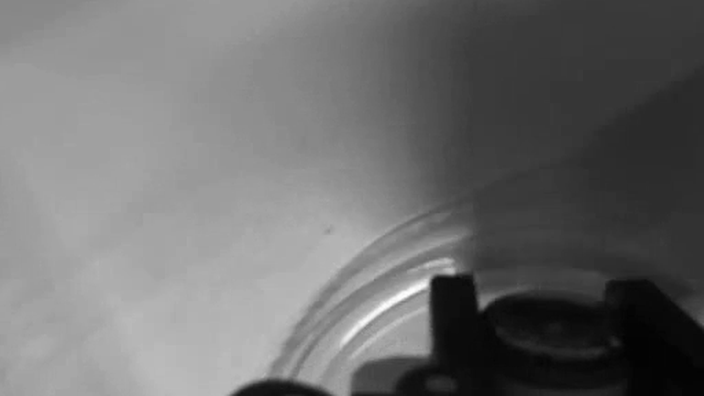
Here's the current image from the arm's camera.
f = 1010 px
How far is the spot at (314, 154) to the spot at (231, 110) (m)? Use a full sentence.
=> A straight line from the spot at (314, 154) to the spot at (231, 110) would be 0.018 m long.
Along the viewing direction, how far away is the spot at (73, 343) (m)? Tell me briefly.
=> The spot at (73, 343) sits 0.213 m from the camera.
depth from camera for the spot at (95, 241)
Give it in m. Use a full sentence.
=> Seen from the camera, the spot at (95, 241) lies at a depth of 0.205 m.
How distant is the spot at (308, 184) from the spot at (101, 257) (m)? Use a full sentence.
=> Measured point to point, the spot at (101, 257) and the spot at (308, 184) are 0.047 m apart.
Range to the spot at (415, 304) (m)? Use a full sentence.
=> From the viewpoint of this photo, the spot at (415, 304) is 0.195 m away.
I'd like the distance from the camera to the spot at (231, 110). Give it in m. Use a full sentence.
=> From where the picture was taken, the spot at (231, 110) is about 0.191 m away.
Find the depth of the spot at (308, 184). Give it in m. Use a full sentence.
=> As far as I can tell, the spot at (308, 184) is 0.193 m from the camera.
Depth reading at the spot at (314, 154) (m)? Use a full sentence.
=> The spot at (314, 154) has a depth from the camera of 0.191 m.
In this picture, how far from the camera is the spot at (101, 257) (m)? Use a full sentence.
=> The distance between the lens and the spot at (101, 257) is 0.206 m.
